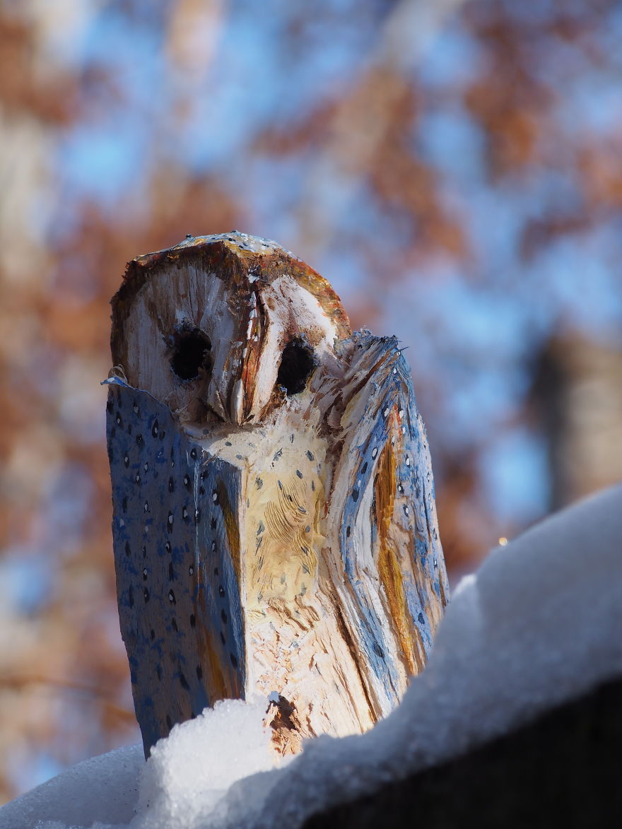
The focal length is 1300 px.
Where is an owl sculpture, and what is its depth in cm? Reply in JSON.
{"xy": [264, 497], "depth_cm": 43.8}
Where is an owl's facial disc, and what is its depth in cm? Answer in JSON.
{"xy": [225, 328], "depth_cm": 44.0}
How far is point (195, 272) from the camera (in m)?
0.45
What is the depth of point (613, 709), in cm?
28.4
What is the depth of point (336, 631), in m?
0.44
